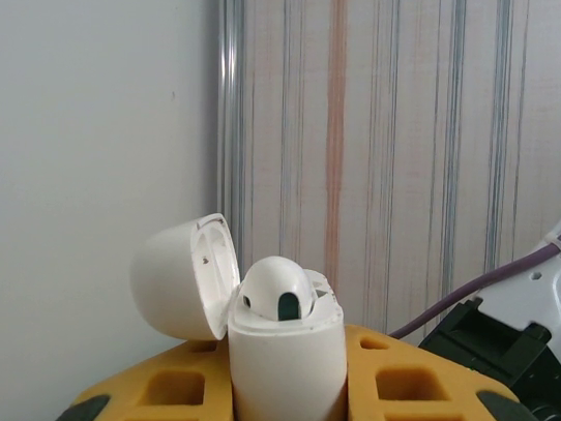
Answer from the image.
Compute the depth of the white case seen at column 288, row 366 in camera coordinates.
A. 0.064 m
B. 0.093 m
A.
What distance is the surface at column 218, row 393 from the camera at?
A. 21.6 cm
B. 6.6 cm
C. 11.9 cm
B.
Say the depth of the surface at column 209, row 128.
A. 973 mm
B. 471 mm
A.
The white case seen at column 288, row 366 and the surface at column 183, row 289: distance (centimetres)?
2.2 cm
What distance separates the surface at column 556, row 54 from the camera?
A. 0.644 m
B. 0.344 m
A.
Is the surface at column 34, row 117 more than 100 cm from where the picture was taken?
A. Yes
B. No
B.
